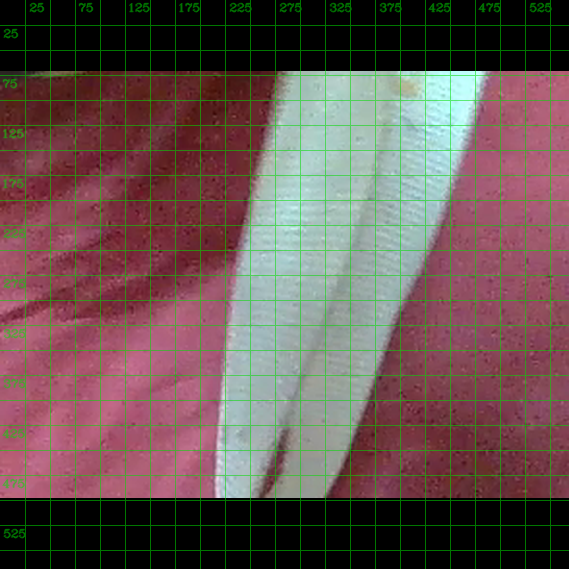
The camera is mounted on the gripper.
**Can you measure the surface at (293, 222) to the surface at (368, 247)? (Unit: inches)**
approx. 0.4 inches

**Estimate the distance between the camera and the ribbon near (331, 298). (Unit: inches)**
approx. 3.6 inches

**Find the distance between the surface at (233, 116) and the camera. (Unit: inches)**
approx. 4.0 inches

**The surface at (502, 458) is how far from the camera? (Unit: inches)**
approx. 3.8 inches

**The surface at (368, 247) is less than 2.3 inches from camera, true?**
no

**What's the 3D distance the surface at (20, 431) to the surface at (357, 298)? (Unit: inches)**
approx. 2.0 inches

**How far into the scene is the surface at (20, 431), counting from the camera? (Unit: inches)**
approx. 4.0 inches

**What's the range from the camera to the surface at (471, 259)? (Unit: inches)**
approx. 3.8 inches

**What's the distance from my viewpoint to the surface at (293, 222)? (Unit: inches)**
approx. 3.5 inches

